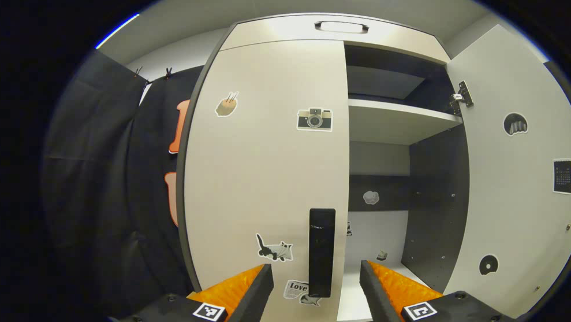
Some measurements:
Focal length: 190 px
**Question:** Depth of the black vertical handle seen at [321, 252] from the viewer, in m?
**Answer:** The black vertical handle seen at [321, 252] sits about 0.187 meters away.

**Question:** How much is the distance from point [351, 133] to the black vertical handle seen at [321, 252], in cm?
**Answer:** approx 33.8 centimeters

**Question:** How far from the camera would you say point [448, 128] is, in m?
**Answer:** About 0.270 meters from the camera.

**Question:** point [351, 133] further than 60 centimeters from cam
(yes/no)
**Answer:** no

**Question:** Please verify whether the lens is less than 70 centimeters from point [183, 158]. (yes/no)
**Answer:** yes

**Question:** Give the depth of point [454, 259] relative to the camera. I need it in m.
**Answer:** Approximately 0.188 meters.

